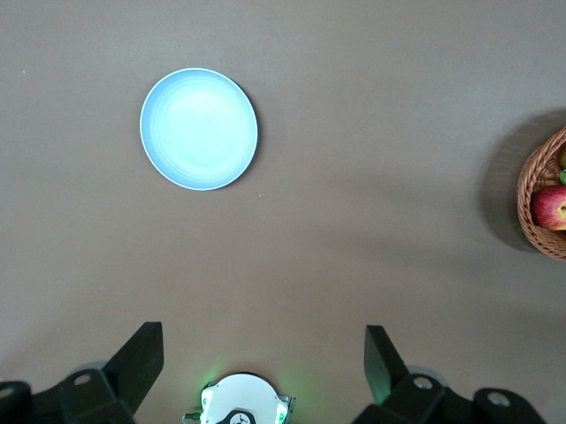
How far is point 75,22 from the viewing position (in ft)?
1.827

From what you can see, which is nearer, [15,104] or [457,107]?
[457,107]

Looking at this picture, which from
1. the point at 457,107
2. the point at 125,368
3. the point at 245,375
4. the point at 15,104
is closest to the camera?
the point at 125,368

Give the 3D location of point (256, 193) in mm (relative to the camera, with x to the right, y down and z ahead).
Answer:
(-53, -41, 617)

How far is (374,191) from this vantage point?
604 millimetres

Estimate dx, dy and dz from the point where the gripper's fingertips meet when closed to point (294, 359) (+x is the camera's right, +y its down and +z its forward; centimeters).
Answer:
(2.7, 23.8, 54.6)

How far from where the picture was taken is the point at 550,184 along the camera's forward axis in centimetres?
56.8

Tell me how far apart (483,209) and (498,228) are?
0.152 ft

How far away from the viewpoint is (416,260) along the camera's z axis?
0.634 metres

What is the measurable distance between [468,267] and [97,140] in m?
0.713

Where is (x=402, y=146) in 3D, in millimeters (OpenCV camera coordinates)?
(199, -118, 581)

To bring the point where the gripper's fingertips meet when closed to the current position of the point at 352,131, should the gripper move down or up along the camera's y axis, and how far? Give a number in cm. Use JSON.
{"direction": "up", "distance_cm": 20.5}

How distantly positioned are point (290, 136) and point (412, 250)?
30.4cm

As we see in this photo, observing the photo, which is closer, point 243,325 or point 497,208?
point 497,208

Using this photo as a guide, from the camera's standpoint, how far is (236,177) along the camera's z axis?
586 millimetres

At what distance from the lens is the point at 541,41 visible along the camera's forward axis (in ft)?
1.724

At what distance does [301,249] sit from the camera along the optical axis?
0.641m

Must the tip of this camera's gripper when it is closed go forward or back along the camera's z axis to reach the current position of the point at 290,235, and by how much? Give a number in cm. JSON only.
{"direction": "forward", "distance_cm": 47.1}

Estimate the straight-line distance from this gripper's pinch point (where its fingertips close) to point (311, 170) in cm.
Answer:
46.2

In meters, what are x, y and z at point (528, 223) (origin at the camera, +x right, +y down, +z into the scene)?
(0.384, 0.013, 0.538)

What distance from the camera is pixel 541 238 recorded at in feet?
1.809

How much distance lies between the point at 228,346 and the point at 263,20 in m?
0.612

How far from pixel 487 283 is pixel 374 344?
24.25 inches

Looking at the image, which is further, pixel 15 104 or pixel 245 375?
pixel 245 375

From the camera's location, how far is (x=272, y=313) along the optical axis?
26.86 inches

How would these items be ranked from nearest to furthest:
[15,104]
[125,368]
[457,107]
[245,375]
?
[125,368] → [457,107] → [15,104] → [245,375]

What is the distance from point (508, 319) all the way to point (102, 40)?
0.888m
